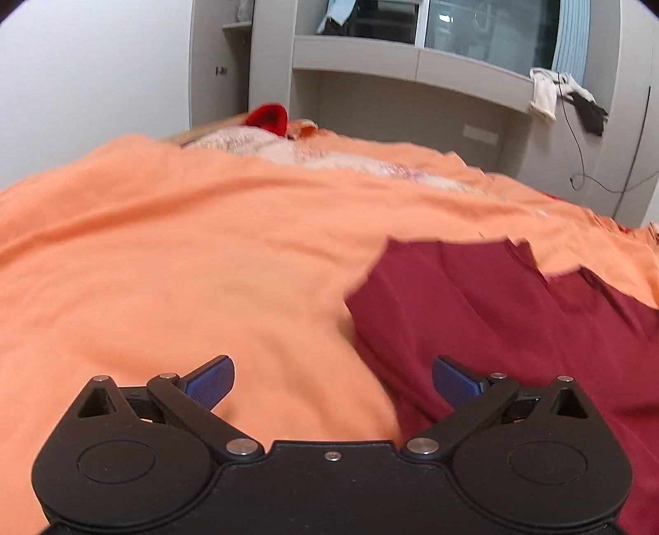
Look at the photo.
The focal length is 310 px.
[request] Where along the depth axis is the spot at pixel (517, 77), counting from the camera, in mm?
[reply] About 1116 mm.
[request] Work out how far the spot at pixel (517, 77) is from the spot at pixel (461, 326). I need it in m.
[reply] Best guess: 1.625 m.
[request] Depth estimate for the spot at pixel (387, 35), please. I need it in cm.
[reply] Somewhere near 171.5 cm.
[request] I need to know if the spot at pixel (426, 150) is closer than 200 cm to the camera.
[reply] yes
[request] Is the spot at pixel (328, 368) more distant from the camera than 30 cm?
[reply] no
